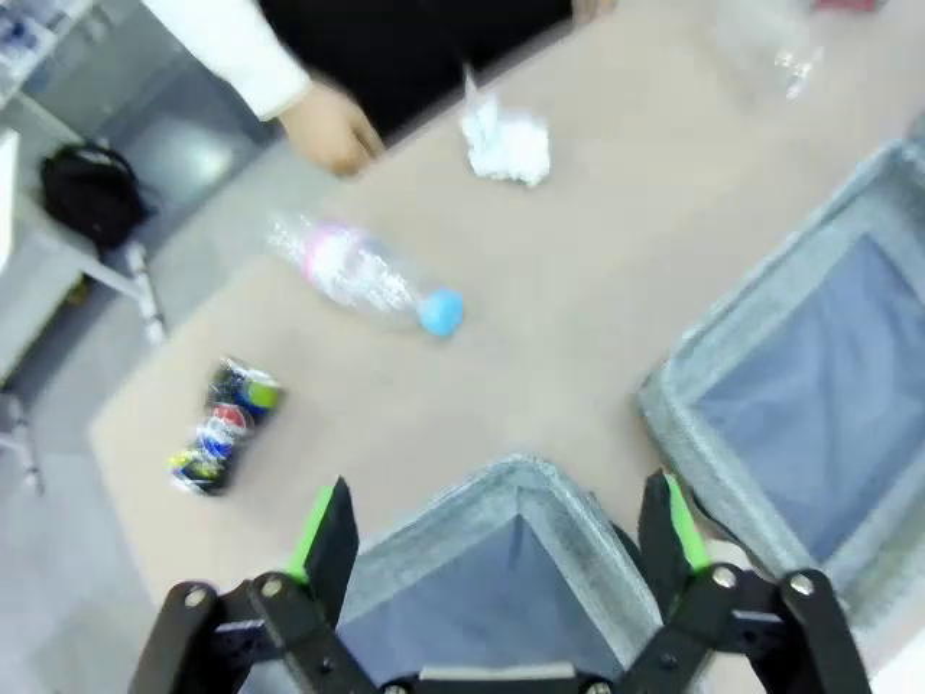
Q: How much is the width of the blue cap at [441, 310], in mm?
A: 30 millimetres
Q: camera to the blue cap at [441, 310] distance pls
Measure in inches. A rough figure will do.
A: 14 inches
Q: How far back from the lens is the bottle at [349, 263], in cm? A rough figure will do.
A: 37 centimetres
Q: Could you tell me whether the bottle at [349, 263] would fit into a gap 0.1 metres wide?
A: Yes
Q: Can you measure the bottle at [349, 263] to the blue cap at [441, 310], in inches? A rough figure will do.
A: 3 inches
